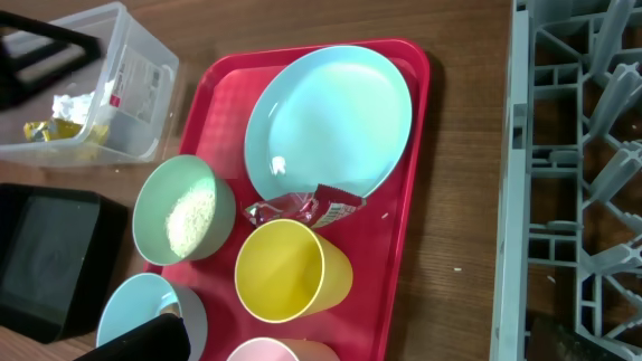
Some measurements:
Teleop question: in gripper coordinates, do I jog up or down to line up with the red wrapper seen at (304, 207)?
Down
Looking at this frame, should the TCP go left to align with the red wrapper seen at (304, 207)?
Yes
